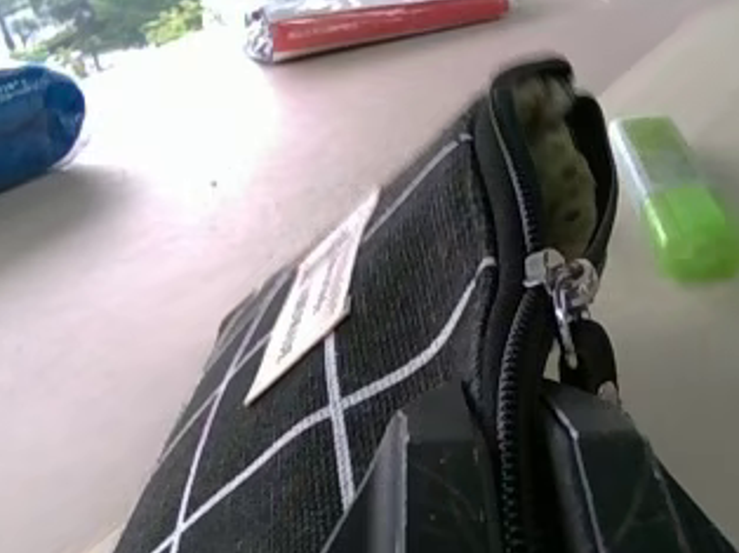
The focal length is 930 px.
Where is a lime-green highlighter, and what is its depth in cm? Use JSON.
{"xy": [697, 241], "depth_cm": 26.2}
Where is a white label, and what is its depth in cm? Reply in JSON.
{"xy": [316, 307], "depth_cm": 16.5}
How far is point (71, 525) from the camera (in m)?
0.219
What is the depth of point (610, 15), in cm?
56.0
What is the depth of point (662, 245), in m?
0.269
